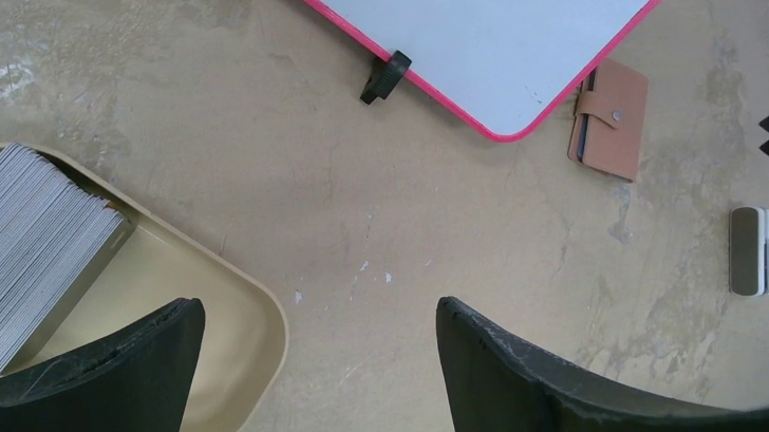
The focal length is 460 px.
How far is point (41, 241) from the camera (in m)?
0.20
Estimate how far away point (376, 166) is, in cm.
33.6
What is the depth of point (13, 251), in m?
0.19
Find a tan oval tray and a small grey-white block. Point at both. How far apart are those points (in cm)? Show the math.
Tan oval tray: pixel (273, 323), depth ~ 28.6 cm
Small grey-white block: pixel (752, 250), depth ~ 51.1 cm
Offset across the image ~ 51.2 cm
Depth offset = 51.1 - 28.6 = 22.5 cm
Straight-line distance = sqrt(offset across the image**2 + depth offset**2) = sqrt(51.2**2 + 22.5**2) = 55.9 cm
